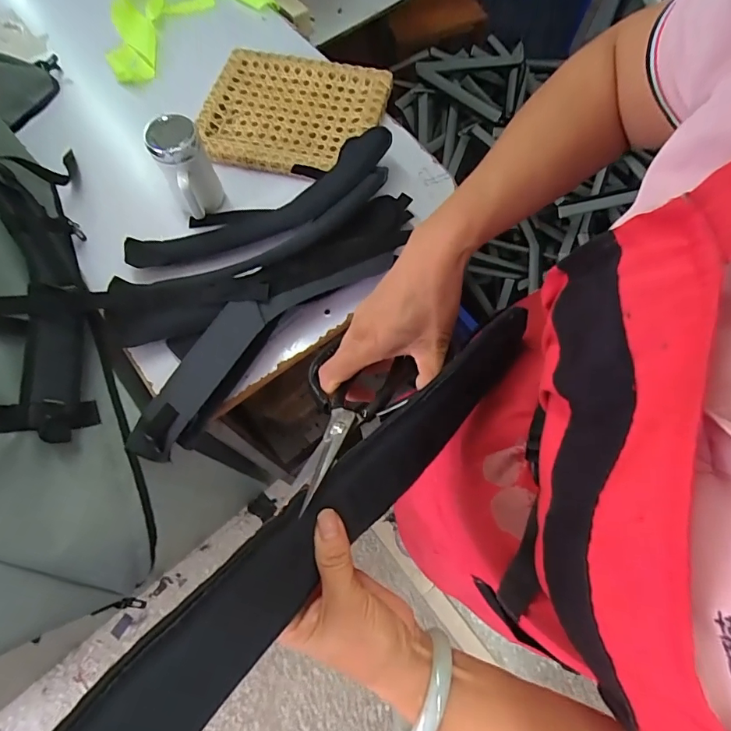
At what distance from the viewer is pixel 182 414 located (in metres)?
0.584

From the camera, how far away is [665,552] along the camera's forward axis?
0.572 feet

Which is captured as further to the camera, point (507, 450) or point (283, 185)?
point (283, 185)

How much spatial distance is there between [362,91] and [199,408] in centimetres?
63.2

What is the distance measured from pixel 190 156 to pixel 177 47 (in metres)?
0.641

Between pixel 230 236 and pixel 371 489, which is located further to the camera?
pixel 230 236

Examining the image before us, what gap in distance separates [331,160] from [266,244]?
7.26 inches

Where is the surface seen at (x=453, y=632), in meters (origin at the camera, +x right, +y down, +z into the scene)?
(0.234, 0.706, 1.169)

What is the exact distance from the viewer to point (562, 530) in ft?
0.811

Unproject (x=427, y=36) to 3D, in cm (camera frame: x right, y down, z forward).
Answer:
(20.0, -106.3, 142.8)

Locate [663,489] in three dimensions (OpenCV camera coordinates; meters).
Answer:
(0.121, 0.050, 0.179)

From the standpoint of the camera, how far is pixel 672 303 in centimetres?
19.7

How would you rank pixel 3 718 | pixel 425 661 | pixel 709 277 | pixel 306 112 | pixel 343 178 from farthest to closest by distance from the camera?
pixel 3 718 → pixel 306 112 → pixel 343 178 → pixel 425 661 → pixel 709 277

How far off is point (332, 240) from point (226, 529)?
3.102ft

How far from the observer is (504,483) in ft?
1.030

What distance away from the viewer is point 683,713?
0.176 m

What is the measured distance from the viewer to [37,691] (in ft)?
3.595

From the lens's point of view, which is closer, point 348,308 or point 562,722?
point 562,722

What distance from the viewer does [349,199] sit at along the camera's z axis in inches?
26.75

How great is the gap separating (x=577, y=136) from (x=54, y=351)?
0.650 metres

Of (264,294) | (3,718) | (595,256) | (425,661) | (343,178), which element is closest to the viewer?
(595,256)

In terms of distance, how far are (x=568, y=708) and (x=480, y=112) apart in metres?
1.134

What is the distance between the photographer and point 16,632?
48.0 cm
